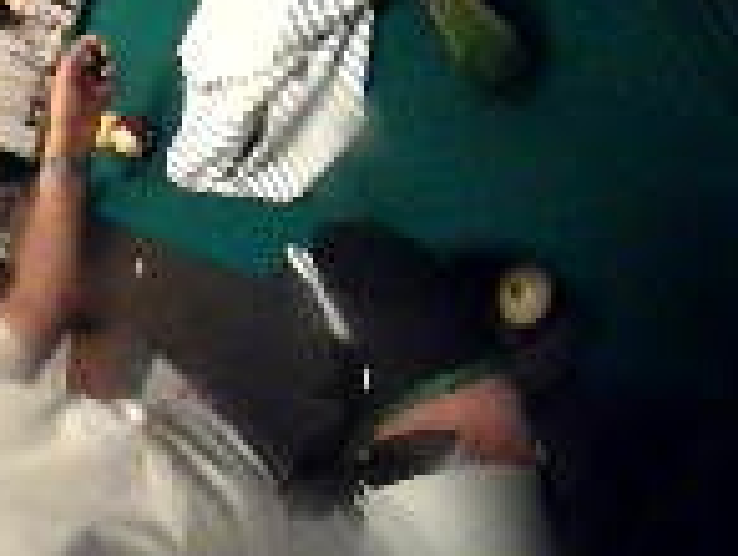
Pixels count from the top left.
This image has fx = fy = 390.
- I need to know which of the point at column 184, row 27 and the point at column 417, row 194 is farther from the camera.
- The point at column 184, row 27
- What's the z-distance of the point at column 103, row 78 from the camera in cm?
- ~34.2 centimeters
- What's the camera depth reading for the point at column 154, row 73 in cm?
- ~42.6 centimeters
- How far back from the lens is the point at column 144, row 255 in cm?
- ~32.1 centimeters
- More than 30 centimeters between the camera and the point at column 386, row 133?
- No
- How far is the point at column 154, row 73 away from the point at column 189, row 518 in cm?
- ~52.2 centimeters
